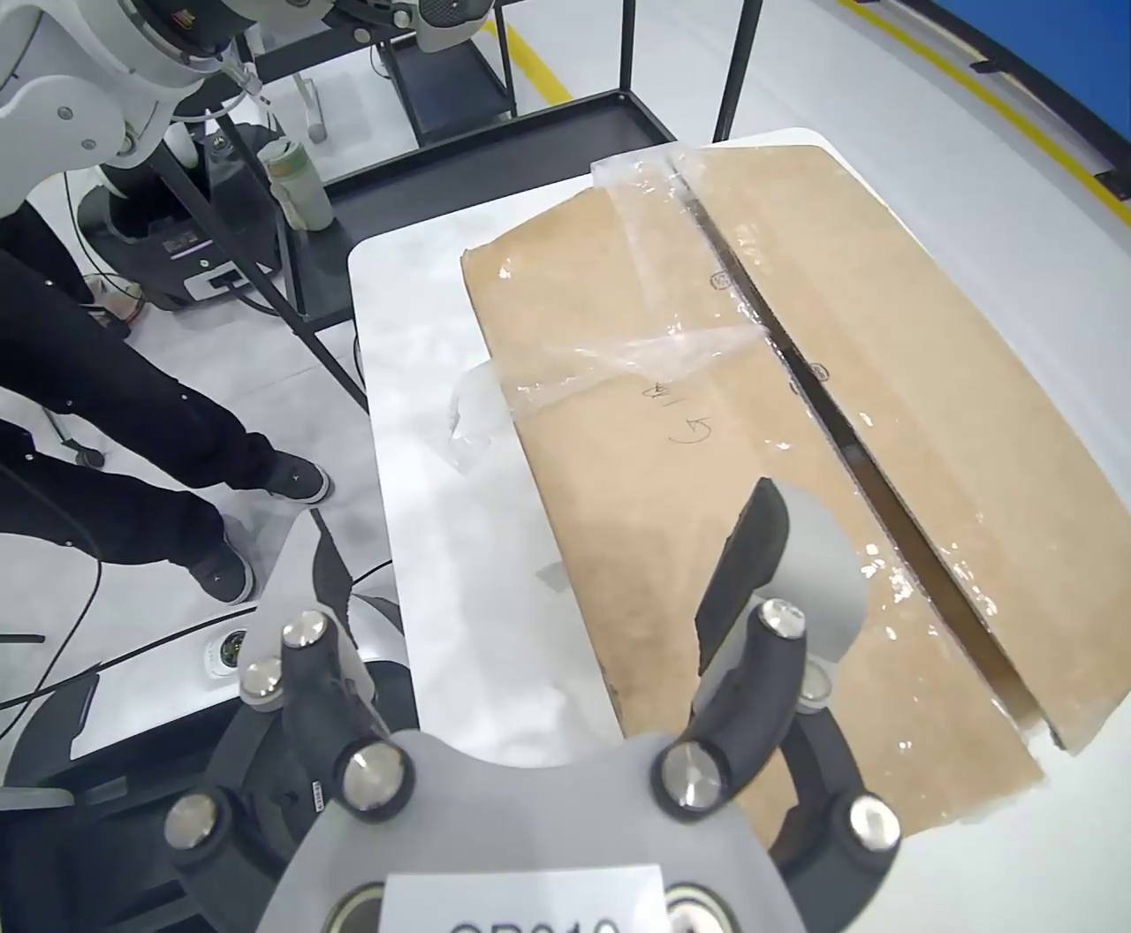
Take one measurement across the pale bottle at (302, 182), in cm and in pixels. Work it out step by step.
Real size ≈ 8.5 cm
Endpoints: (275, 197), (318, 175)
Apparent size = sqrt((318 - 275)^2 + (197 - 175)^2) = 48 px
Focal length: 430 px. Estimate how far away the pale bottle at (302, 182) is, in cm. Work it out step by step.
Distance = focal length * real size / apparent size = 430 * 8.5 / 48 = 76.1 cm
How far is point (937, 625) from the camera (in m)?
0.158
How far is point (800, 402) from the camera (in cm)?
19.4
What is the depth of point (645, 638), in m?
0.155
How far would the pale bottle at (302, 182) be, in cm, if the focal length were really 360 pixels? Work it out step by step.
Distance = focal length * real size / apparent size = 360 * 8.5 / 48 = 63.8 cm
